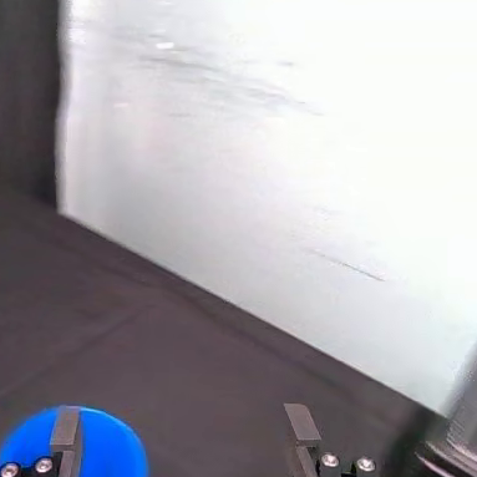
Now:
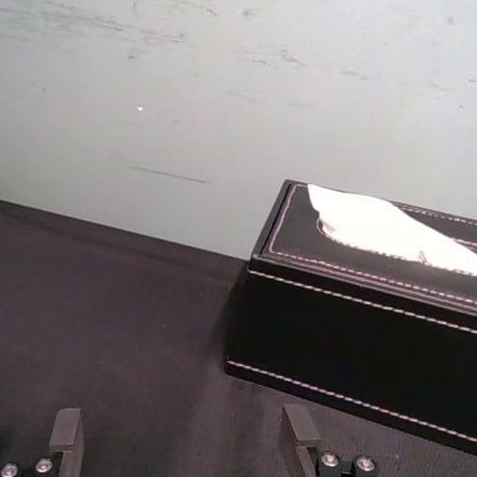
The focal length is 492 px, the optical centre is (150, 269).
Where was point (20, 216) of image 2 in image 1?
[188, 294]
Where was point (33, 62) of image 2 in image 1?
[228, 132]
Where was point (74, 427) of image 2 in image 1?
on the gripper
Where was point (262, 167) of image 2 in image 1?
[454, 280]
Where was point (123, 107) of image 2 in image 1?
[310, 189]
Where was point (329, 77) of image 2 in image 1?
out of view
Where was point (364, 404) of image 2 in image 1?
out of view
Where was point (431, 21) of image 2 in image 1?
out of view
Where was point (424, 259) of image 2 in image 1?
out of view
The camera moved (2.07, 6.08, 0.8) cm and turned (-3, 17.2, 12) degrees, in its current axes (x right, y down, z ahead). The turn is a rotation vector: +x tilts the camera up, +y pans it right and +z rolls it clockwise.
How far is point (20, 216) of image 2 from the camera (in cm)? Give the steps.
Same point in image 1: (188, 294)
Lens distortion: small
With the camera's turn undone = (188, 294) rotated by (3, -17.2, -12) degrees = (41, 276)
Parallax in y = 276 - 216 = 60 px
Pixels from centre = 276 - 269 = 7 px
Depth = (focal length * move down - pixels from centre * move ahead) / parallax = (492 * 6.08 - 7 * 0.8) / 60 = (2991.36 - 5.6) / 60 = 2985.76 / 60 = 49.8 cm
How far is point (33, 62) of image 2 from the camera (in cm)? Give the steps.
Same point in image 1: (228, 132)
Lens distortion: small
With the camera's turn undone = (228, 132) rotated by (3, -17.2, -12) degrees = (46, 105)
Parallax in y = 105 - 62 = 43 px
Pixels from centre = 105 - 269 = -164 px
Depth = (focal length * move down - pixels from centre * move ahead) / parallax = (492 * 6.08 - (-164) * 0.8) / 43 = (2991.36 - (-131.2)) / 43 = 3122.56 / 43 = 72.6 cm
